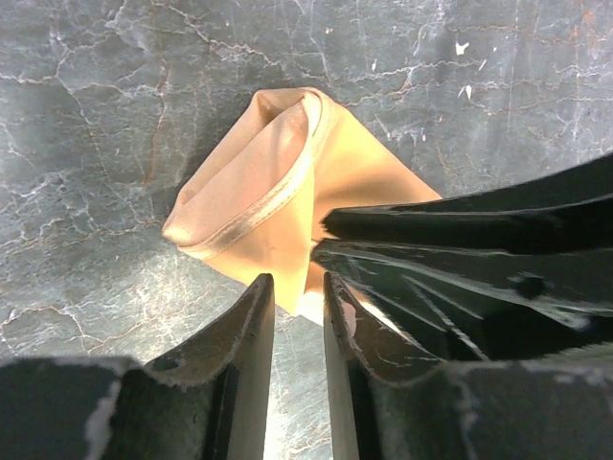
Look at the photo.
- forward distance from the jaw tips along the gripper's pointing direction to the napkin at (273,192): 0.9 in
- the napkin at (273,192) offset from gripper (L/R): left: 0.3 in
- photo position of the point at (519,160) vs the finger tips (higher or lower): higher
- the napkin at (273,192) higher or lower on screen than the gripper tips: higher
